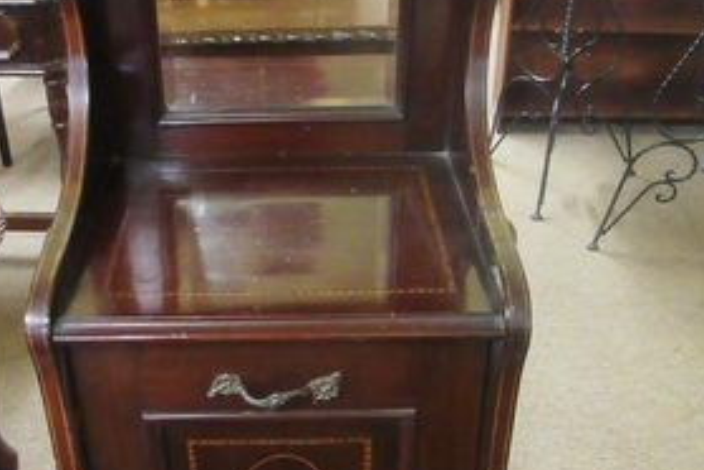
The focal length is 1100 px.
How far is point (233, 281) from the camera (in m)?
0.87
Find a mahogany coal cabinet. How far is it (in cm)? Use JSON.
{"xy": [278, 236], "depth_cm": 93.1}
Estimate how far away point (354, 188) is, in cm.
99.4
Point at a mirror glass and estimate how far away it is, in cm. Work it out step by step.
Location: (276, 18)
Edge pixels: (160, 26), (397, 13)
Size in the image = √((397 - 160)² + (26 - 13)²) = 237 px
True size ≈ 22.1 cm
Distance = focal length × true size / size in the image = 1100 × 22.1 / 237 = 102.6 cm
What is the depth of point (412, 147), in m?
1.03
